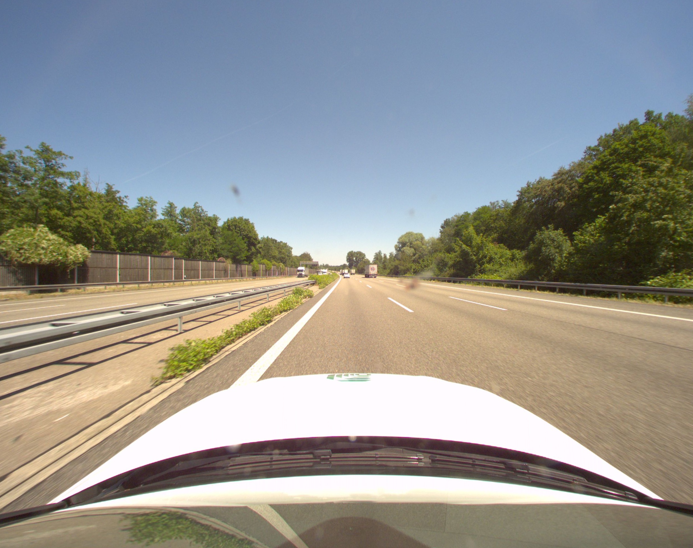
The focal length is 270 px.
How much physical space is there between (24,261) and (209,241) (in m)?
35.8

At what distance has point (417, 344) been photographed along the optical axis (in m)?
5.79

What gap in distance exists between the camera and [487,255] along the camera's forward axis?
123 feet

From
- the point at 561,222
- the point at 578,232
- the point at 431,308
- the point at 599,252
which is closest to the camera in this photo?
the point at 431,308

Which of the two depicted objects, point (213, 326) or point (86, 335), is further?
point (213, 326)

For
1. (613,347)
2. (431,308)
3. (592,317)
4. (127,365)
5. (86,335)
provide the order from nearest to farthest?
1. (86,335)
2. (127,365)
3. (613,347)
4. (592,317)
5. (431,308)

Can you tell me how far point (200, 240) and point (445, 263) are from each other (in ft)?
150

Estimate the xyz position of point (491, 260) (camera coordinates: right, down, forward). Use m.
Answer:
(19.74, -1.83, 37.22)

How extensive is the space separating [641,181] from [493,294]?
31.3 ft

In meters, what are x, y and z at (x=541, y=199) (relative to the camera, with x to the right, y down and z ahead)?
(35.06, -13.21, 49.03)

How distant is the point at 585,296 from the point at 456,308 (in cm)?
961

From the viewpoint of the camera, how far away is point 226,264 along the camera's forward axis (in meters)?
52.1

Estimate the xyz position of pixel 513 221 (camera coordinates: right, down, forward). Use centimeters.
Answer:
(3717, -1148, 6090)

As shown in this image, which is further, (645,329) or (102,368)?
(645,329)

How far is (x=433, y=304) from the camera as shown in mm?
12805

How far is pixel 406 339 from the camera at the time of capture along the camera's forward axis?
245 inches

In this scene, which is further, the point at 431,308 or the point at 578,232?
the point at 578,232

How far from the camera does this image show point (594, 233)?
18.7 metres

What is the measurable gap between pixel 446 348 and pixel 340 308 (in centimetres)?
661

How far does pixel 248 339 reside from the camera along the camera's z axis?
21.2 ft

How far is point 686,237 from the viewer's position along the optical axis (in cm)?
1444

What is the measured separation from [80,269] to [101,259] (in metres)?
2.17

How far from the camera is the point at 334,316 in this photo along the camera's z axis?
32.0 feet
